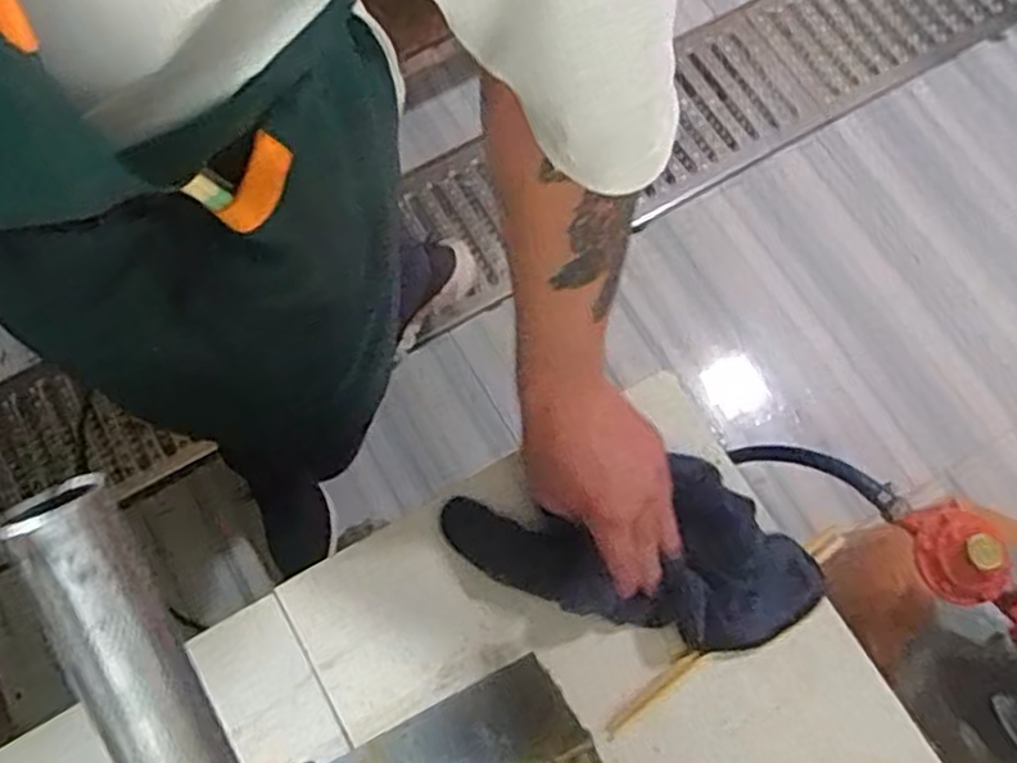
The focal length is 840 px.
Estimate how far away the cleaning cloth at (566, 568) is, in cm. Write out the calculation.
Endpoints: (448, 500), (812, 610)
Actual size ≈ 27.4 cm
Size in the image = √((812 − 448)² + (610 − 500)²) = 380 px
Distance = focal length × actual size ÷ size in the image = 840 × 27.4 ÷ 380 = 60.6 cm
